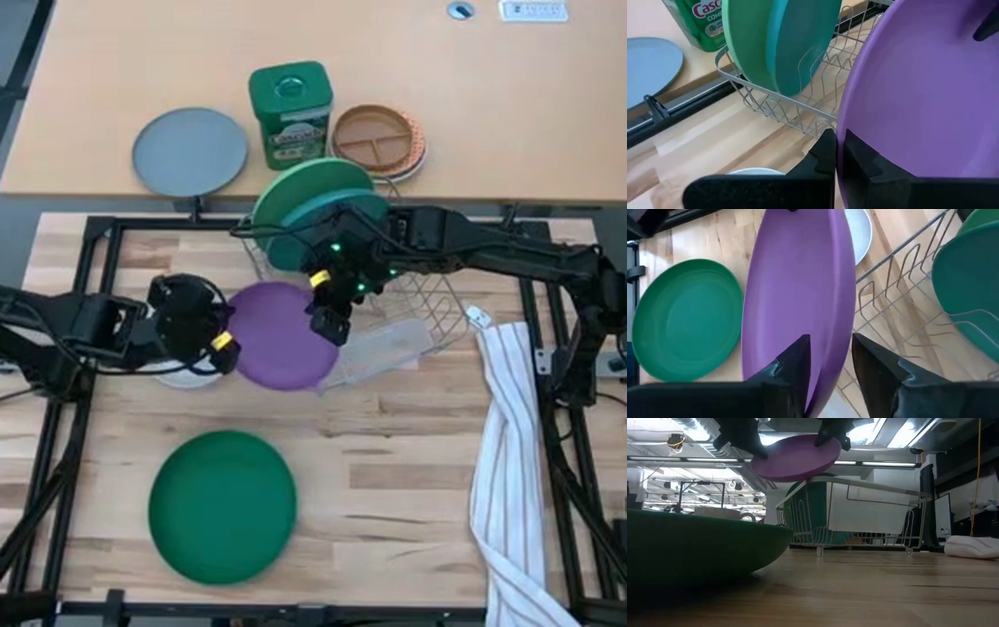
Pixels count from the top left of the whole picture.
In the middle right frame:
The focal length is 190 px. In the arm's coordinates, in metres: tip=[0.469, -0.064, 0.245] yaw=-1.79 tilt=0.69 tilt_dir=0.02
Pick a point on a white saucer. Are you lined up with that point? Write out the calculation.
White saucer: at (860, 232)
Going straight down, the gripper lands at: (831, 345)
Gap right in the image ≈ 0.043 m
Gap up in the image ≈ 0.253 m
Image right, in the arm's axes = (cos(yaw), sin(yaw)) = (cos(-1.79), sin(-1.79)) = (-0.217, -0.976)
Image up, in the arm's axes = (-sin(yaw), cos(yaw)) = (0.976, -0.217)
Move = gap right × image right + gap up × image up = 0.043 × (-0.217, -0.976) + 0.253 × (0.976, -0.217) = (0.238, -0.097) m
Target = tip + move = (0.469, -0.064) + (0.238, -0.097) = (0.707, -0.161) m
Length of the move = √(0.238² + (-0.097)²) = 0.257 m
Lined up (within 0.02 m)? 0.257 ≥ 0.02, so no
